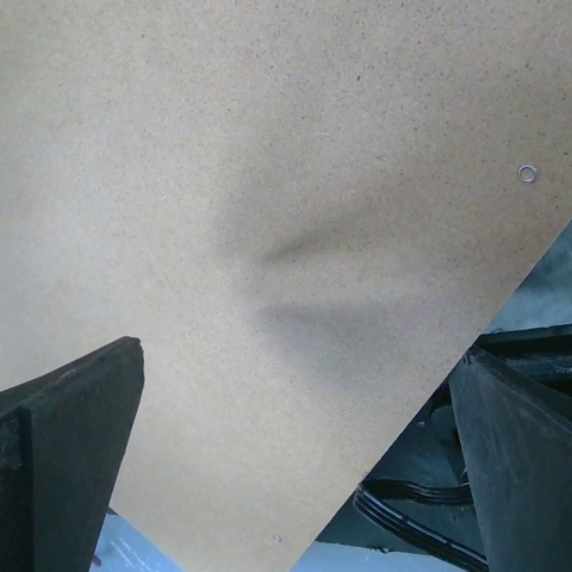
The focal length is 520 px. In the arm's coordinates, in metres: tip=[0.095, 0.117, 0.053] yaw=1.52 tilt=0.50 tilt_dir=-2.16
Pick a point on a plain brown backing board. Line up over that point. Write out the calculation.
Plain brown backing board: pixel (206, 178)
Where the gripper would land: (320, 310)
Gap right in the image ≈ -0.041 m
Gap up in the image ≈ 0.036 m
Image right, in the arm's axes = (cos(yaw), sin(yaw)) = (cos(1.52), sin(1.52)) = (0.051, 0.999)
Image up, in the arm's axes = (-sin(yaw), cos(yaw)) = (-0.999, 0.051)
Move = gap right · image right + gap up · image up = -0.041 · (0.051, 0.999) + 0.036 · (-0.999, 0.051) = (-0.038, -0.039) m
Target = tip + move = (0.095, 0.117) + (-0.038, -0.039) = (0.057, 0.078) m
Distance to move = √((-0.038)² + (-0.039)²) = 0.054 m
Lined up to begin with (within 0.02 m)? 0.054 ≥ 0.02, so no
